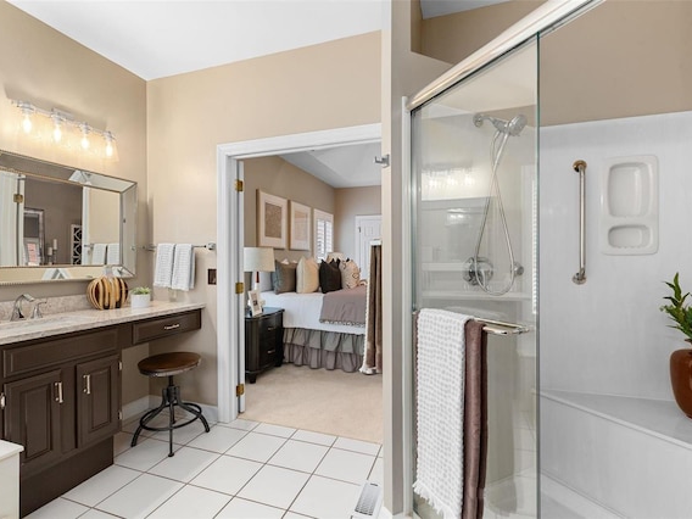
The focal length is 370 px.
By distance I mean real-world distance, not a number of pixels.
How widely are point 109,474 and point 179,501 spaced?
1.85 ft

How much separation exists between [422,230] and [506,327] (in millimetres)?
573

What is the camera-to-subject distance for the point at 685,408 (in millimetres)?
1788

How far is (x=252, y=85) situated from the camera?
2.71 metres

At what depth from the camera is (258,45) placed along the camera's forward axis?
256 centimetres

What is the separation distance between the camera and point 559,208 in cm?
225

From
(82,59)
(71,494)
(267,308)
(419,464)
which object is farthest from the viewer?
(267,308)

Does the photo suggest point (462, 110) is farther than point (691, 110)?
No

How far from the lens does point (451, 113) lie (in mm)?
1540

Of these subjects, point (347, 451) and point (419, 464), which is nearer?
point (419, 464)

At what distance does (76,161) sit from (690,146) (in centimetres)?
372

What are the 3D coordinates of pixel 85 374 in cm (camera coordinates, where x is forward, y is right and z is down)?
(198, -145, 64)

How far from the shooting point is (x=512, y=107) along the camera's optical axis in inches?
50.1

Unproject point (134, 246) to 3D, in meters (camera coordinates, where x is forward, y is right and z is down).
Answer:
(2.82, -1.67, -0.10)

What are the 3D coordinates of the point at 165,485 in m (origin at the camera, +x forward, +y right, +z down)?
(1.98, -1.00, 1.25)

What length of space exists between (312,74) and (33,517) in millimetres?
2967

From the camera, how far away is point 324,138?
250 cm

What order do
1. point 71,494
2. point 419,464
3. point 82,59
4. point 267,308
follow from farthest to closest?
point 267,308, point 82,59, point 71,494, point 419,464

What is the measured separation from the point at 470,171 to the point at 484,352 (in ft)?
2.34

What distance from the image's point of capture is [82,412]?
1959mm

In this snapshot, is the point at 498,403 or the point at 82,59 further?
the point at 82,59

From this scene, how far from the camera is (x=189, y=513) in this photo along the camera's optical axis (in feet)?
5.78

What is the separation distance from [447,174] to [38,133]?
248 cm
